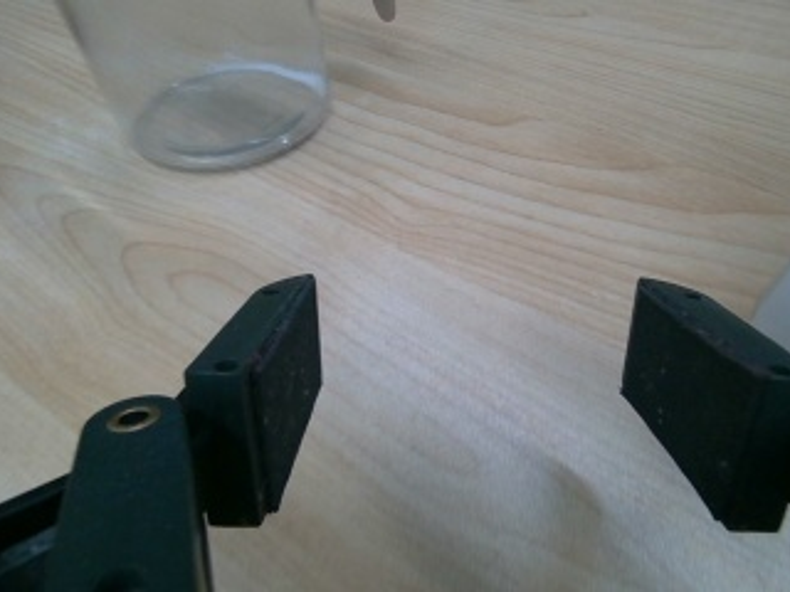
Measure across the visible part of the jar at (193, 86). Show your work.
Real span ≈ 7.3 cm
Edge pixels: (99, 86), (327, 86)
Span in the image = 327 − 99 = 228 px
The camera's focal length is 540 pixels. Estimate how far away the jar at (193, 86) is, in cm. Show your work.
Depth = focal length × real span / span in the image = 540 × 7.3 / 228 = 17.3 cm
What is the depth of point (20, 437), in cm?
12.5
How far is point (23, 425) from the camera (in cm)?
12.7
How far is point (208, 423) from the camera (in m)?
0.069
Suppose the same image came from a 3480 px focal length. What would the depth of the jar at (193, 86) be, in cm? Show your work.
Depth = focal length × real span / span in the image = 3480 × 7.3 / 228 = 111.4 cm
